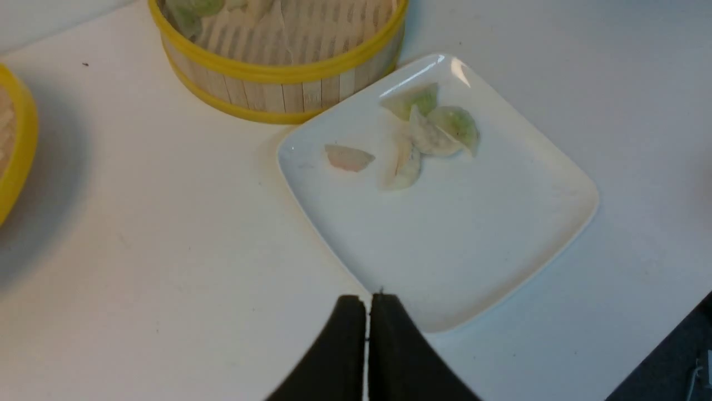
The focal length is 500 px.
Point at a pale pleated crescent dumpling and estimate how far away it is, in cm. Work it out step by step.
Pixel: (421, 96)
Edges: (390, 111), (437, 97)
Apparent span = √((437 - 390)² + (111 - 97)²) = 49 px
Actual span ≈ 5.3 cm
Distance = focal length × actual span / apparent span = 500 × 5.3 / 49 = 54.1 cm
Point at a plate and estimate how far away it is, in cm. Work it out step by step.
Pixel: (443, 243)
Edges: (350, 98), (523, 283)
Apparent span = √((523 - 350)² + (283 - 98)²) = 253 px
Actual span ≈ 24.1 cm
Distance = focal length × actual span / apparent span = 500 × 24.1 / 253 = 47.6 cm
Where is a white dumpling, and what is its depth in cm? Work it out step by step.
Pixel: (431, 140)
Edges: (409, 121), (450, 155)
Apparent span = √((450 - 409)² + (155 - 121)²) = 53 px
Actual span ≈ 5.4 cm
Distance = focal length × actual span / apparent span = 500 × 5.4 / 53 = 50.9 cm
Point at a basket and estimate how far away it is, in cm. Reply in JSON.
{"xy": [270, 70], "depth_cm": 44.7}
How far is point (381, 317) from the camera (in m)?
0.10
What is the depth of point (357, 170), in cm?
48.0
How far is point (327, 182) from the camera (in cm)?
47.2
